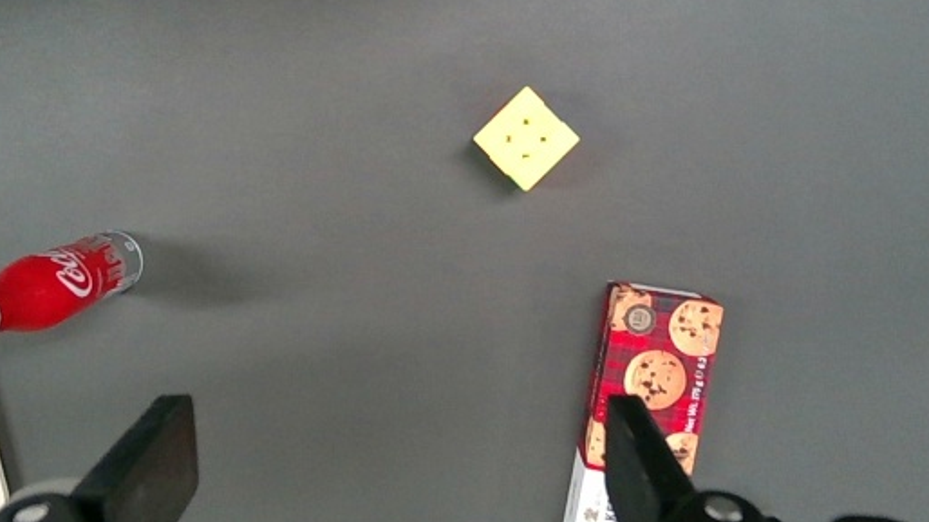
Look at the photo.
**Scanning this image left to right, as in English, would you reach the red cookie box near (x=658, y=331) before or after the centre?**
after

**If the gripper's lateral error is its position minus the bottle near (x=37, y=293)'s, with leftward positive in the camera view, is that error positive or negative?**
negative

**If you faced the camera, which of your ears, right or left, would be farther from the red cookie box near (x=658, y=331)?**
right

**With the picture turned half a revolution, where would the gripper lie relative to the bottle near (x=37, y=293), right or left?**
left

